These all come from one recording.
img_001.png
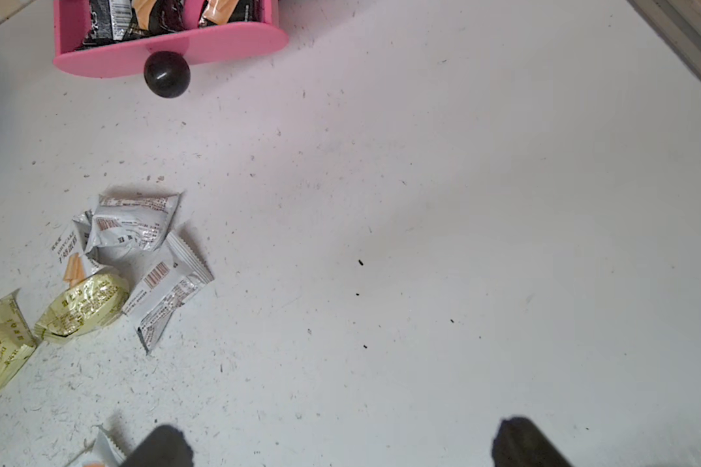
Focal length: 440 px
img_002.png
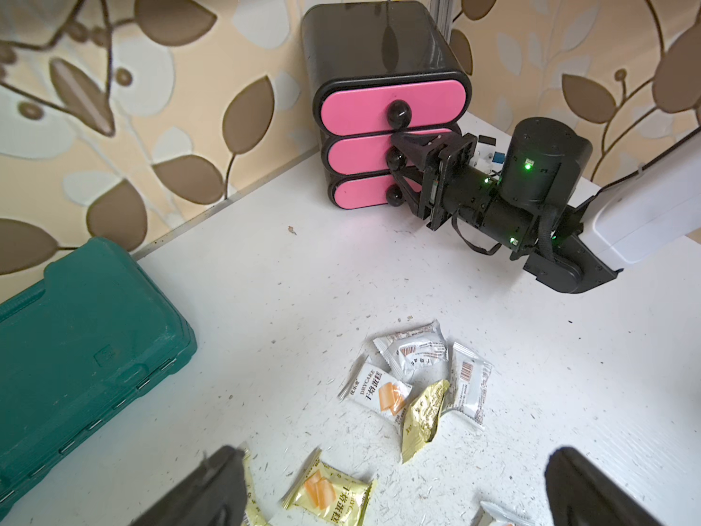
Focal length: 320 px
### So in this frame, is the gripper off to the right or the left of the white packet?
Left.

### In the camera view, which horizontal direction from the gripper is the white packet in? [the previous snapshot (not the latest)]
Left.

